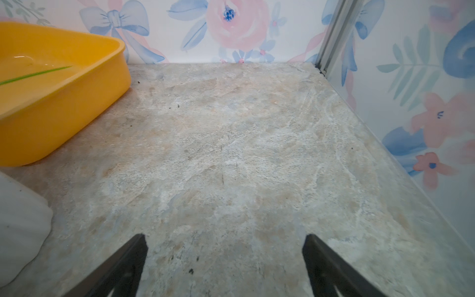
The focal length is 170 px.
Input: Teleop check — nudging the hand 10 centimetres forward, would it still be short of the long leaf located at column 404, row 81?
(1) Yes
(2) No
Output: 1
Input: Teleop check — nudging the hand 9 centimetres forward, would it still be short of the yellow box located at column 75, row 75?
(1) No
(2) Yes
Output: 2
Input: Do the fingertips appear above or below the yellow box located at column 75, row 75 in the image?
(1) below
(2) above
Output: 1
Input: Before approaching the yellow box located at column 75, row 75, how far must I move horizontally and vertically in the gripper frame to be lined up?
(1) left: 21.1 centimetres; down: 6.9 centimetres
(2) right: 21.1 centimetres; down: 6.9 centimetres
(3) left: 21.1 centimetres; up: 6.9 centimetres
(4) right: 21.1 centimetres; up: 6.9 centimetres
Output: 3
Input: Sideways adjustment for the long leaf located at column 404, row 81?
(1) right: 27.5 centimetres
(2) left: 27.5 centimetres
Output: 1
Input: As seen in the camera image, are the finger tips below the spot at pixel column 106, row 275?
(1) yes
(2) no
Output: 2
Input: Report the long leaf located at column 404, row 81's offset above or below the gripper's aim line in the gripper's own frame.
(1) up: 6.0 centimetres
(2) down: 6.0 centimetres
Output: 1
